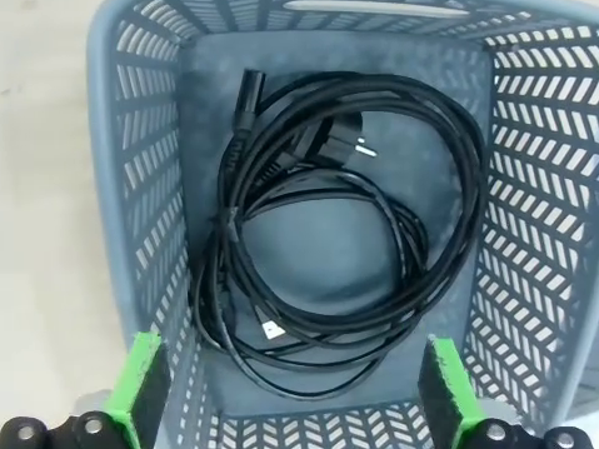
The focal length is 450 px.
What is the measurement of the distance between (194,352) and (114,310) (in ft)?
0.229

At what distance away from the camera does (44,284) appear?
0.292 meters

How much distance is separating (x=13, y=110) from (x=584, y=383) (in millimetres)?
1989

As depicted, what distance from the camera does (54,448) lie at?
0.082 metres

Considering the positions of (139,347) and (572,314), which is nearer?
(139,347)

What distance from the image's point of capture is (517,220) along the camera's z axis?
260 millimetres

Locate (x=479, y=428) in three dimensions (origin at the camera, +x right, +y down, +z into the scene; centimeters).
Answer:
(3.8, 4.4, 8.5)

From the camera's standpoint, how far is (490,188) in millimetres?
287

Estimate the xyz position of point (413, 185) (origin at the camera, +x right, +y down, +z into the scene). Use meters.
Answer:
(0.074, -0.025, 0.289)

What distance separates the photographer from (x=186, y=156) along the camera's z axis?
0.269m

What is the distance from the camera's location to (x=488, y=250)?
0.296 m

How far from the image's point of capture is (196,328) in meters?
0.293

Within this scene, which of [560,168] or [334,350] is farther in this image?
[334,350]

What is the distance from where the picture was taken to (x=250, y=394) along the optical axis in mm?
329

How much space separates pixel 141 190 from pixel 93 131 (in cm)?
4.6

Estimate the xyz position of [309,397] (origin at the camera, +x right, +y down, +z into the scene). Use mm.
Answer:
(6, 123, 310)

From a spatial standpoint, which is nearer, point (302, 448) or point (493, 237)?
point (493, 237)

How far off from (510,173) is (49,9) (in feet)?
1.014

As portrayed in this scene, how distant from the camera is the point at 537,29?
0.618 ft

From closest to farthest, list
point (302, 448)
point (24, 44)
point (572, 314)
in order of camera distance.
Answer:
1. point (572, 314)
2. point (24, 44)
3. point (302, 448)

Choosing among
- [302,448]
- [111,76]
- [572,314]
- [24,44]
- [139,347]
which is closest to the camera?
[139,347]

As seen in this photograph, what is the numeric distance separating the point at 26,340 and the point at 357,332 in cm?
25.3

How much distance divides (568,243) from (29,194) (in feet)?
1.086
